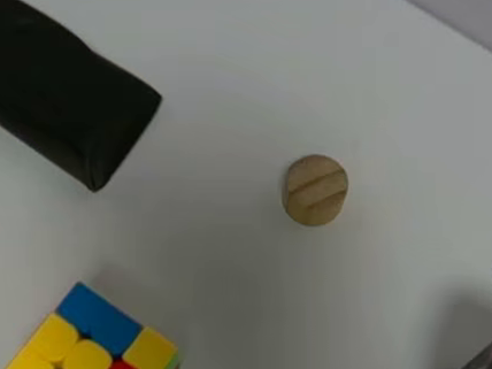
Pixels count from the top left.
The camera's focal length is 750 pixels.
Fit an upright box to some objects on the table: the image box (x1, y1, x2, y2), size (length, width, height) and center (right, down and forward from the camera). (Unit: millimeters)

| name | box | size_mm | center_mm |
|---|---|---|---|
| round wooden disc | [283, 155, 348, 225] | [31, 30, 20] | [36, 6, 415] |

